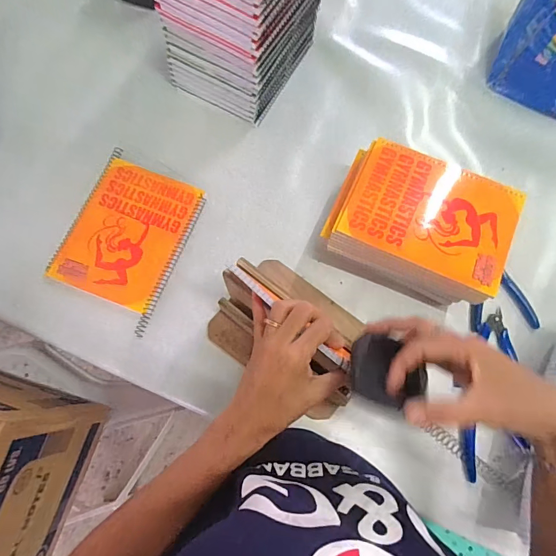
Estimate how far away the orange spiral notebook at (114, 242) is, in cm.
54.5
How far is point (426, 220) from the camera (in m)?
0.471
